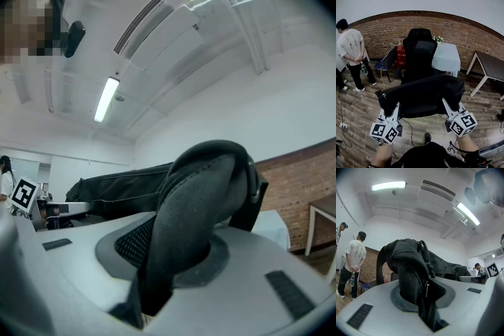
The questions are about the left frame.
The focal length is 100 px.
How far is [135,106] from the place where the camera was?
201.8 cm

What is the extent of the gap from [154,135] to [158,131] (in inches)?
7.50

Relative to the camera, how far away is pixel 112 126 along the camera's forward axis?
2575 mm

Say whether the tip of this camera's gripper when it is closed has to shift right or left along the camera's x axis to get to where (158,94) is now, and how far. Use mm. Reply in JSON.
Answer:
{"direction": "left", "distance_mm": 176}

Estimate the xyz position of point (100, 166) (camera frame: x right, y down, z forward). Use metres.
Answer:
(-1.890, -0.043, 2.458)

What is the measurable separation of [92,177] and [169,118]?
97.82 inches

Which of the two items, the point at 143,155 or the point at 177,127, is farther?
the point at 143,155

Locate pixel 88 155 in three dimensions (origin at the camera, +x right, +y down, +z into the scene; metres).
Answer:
(-2.185, -0.350, 2.257)

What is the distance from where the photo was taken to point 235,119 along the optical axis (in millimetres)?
1218

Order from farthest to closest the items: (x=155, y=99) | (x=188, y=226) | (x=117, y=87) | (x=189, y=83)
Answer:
(x=155, y=99) > (x=189, y=83) > (x=117, y=87) > (x=188, y=226)

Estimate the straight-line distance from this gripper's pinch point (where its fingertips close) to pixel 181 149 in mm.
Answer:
1851

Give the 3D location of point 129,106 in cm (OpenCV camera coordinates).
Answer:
(-89.3, -144.5, 201.2)

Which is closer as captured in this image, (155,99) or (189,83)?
(189,83)

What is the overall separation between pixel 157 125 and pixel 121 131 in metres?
1.229

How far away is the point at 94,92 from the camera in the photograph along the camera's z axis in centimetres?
149.7

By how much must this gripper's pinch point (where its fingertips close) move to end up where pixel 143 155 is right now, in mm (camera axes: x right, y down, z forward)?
(-714, -411, 2748)

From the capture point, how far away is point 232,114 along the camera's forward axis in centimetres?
123.9

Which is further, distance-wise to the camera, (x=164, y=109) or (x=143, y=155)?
(x=143, y=155)

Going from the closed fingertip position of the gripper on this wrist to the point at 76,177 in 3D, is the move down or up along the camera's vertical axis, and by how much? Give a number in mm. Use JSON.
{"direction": "down", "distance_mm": 183}

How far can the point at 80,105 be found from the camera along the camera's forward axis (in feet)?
5.507

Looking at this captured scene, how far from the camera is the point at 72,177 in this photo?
6.309 ft

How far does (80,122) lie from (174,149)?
9.237 feet

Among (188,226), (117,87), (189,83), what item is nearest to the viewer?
(188,226)

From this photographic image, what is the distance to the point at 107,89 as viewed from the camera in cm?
118.1

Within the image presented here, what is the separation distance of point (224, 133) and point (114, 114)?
252.5cm

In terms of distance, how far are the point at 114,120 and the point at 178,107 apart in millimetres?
1757

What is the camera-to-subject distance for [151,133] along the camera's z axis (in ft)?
8.771
